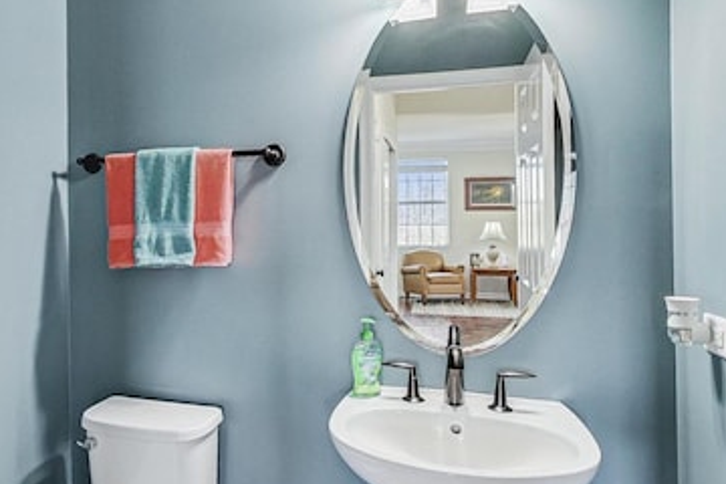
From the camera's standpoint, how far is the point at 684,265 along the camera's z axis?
140cm

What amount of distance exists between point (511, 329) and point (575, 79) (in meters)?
0.64

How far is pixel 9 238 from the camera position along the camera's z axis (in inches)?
57.9

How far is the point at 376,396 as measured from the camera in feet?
4.92

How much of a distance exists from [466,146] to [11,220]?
1325mm

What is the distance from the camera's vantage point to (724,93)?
120cm

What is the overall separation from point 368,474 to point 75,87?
5.00 ft

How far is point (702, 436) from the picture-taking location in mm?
1287

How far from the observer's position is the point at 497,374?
148 cm

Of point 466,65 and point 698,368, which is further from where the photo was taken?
point 466,65

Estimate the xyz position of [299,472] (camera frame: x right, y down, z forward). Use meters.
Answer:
(-0.19, 0.68, 1.57)

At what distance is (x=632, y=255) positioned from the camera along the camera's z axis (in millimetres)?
1487

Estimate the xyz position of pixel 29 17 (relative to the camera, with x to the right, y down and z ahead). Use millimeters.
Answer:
(-1040, -704, 1592)

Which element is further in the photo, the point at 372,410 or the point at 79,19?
the point at 79,19

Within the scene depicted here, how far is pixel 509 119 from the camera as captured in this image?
5.14 ft

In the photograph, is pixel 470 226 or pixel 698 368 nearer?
pixel 698 368

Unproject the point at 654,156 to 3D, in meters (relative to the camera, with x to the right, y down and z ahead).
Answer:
(0.66, -0.20, 1.49)

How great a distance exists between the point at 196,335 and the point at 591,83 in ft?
4.15

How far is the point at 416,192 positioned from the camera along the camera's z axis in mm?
1592

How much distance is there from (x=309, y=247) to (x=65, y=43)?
110cm

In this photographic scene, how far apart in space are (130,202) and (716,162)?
1435 mm
